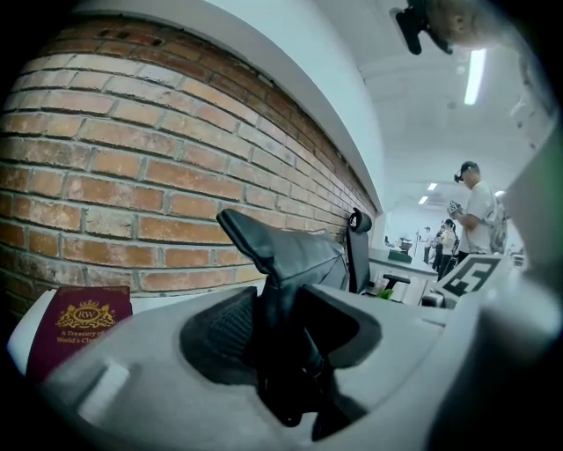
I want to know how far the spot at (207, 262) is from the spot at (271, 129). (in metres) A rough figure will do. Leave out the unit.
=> 0.45
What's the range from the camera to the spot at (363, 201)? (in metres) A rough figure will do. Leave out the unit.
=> 1.33
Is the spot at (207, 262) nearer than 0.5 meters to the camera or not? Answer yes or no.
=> Yes.
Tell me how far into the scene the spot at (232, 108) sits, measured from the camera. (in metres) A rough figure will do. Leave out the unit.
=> 0.29
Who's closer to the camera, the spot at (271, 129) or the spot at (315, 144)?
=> spot at (271, 129)
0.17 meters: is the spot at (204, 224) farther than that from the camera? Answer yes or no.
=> Yes.
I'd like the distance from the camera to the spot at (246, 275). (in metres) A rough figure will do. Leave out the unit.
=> 0.39
